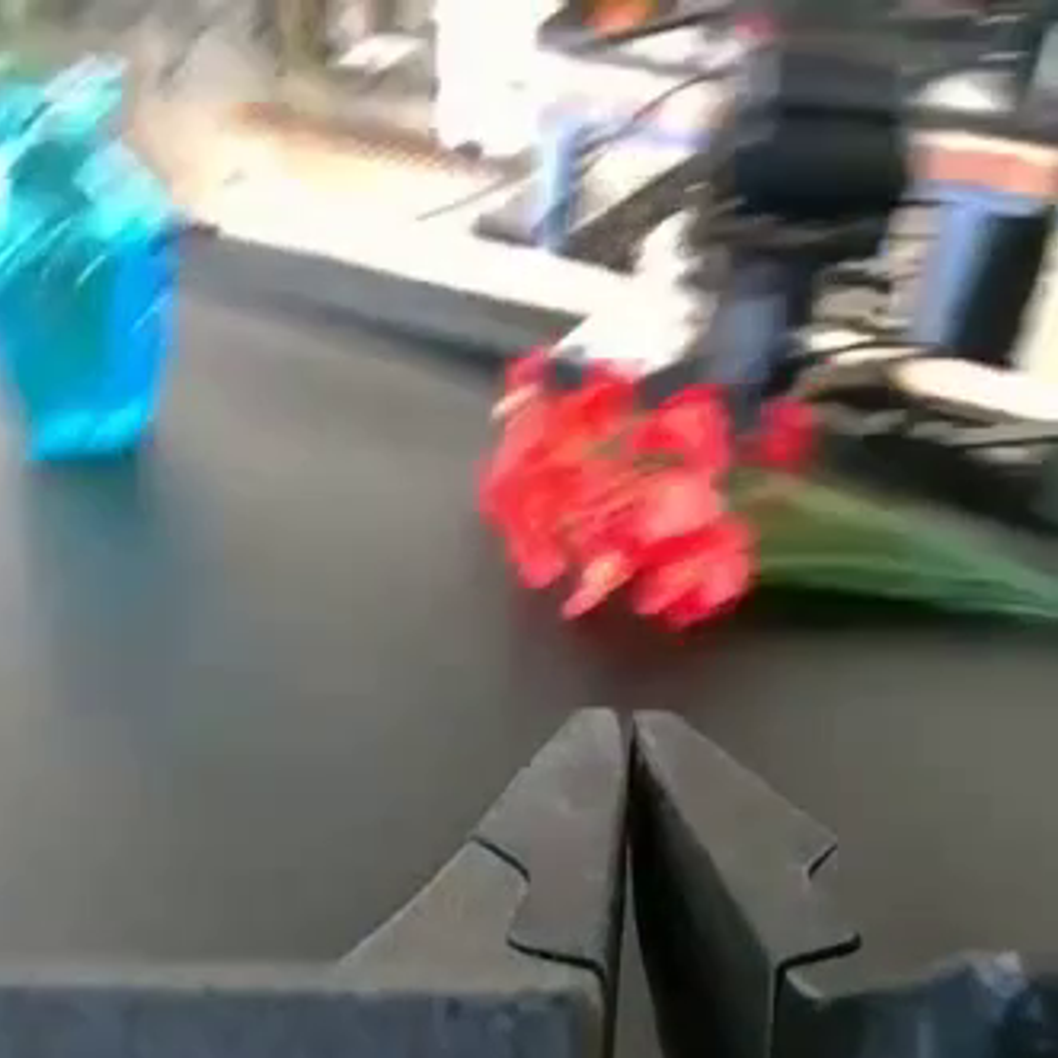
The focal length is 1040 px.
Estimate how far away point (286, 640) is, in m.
0.319
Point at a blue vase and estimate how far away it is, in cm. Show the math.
Pixel: (59, 234)
Endpoints: (60, 75), (60, 458)
Size in pixels = 458 − 75 = 383 px
True size ≈ 13.5 cm
Depth = focal length × true size / size in pixels = 1040 × 13.5 / 383 = 36.7 cm
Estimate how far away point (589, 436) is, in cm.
35.8
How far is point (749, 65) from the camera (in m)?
0.393
